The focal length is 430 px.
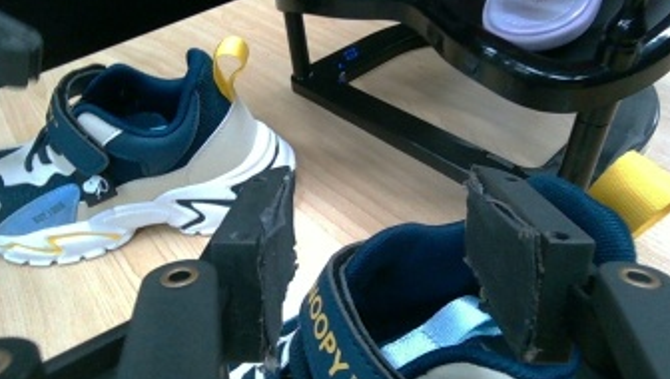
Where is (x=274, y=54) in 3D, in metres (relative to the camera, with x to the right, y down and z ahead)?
(-0.065, -0.144, 0.458)

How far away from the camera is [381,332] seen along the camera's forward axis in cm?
17.7

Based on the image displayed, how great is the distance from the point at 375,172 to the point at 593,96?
150 millimetres

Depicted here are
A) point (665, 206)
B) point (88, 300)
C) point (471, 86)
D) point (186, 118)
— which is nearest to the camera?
point (665, 206)

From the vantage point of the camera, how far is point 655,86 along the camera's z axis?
0.347m

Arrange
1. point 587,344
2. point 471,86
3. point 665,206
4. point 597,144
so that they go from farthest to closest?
1. point 471,86
2. point 597,144
3. point 665,206
4. point 587,344

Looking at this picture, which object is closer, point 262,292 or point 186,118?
point 262,292

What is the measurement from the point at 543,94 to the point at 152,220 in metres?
0.235

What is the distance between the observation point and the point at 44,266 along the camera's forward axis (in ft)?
0.922

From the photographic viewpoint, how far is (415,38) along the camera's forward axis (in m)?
0.432

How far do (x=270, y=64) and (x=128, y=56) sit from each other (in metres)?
0.178

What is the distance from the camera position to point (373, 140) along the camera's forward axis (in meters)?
0.336

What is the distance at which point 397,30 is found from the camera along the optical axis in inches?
17.40

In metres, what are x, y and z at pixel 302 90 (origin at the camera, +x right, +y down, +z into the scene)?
(-0.029, -0.089, 0.386)

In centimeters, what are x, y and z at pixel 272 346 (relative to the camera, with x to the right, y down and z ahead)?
(-1.2, 2.9, 8.2)

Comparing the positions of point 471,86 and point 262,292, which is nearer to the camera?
point 262,292

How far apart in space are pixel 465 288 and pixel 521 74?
0.342 feet

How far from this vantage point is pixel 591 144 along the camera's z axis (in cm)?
21.4

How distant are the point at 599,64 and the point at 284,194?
0.169m

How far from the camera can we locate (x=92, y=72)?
0.268m

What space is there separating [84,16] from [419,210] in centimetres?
57.2

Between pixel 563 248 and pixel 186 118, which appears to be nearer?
pixel 563 248

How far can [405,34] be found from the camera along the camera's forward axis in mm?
434
